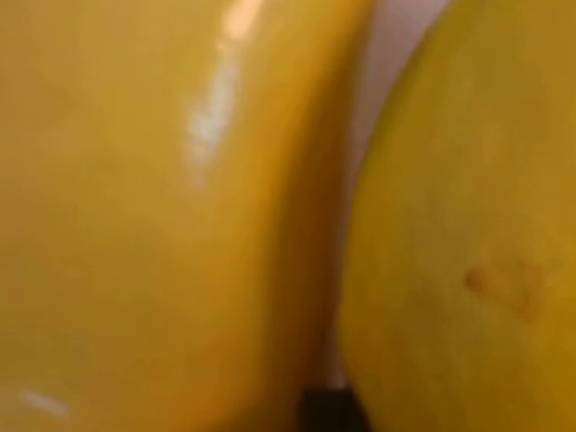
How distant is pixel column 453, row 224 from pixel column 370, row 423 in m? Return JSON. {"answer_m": 0.024}
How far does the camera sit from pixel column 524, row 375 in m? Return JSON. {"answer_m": 0.084}
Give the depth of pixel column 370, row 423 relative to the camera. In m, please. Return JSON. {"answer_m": 0.099}
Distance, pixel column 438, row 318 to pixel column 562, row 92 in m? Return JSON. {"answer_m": 0.023}
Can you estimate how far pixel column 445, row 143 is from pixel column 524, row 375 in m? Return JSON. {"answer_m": 0.023}
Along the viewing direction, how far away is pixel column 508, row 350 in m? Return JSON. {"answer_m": 0.085}
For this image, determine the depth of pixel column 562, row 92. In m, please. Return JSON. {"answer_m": 0.085}
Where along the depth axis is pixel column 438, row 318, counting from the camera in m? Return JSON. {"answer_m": 0.090}
